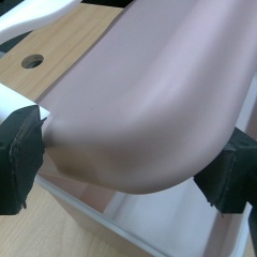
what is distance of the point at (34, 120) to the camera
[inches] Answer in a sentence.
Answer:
Judging by eye, the point at (34, 120) is 3.5 in from the camera.
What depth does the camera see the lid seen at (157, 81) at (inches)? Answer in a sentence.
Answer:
The distance between the camera and the lid seen at (157, 81) comes out to 2.9 in.
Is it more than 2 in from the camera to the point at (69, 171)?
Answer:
Yes.
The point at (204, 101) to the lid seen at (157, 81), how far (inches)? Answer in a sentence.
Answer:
The segment joining the point at (204, 101) and the lid seen at (157, 81) has a length of 0.7 in.
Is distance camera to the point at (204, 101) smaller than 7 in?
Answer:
Yes.
